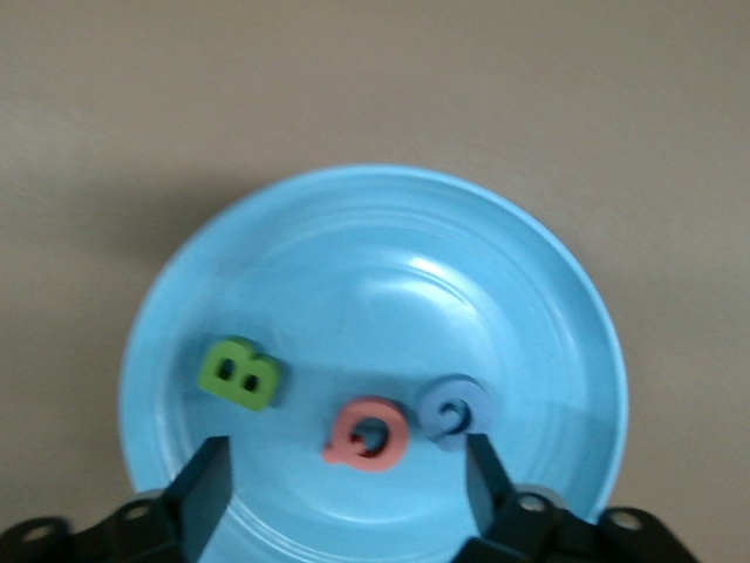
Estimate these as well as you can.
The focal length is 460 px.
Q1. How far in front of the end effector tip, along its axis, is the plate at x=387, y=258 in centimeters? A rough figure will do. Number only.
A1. 3

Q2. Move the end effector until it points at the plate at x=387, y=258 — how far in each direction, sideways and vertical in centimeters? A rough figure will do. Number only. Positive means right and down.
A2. 2, -7

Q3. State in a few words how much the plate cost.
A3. Can't tell from the photo.

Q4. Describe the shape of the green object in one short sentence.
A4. It is shaped like the letter B.

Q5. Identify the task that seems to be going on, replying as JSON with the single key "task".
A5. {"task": "picking up or placing toy letters on a plate"}

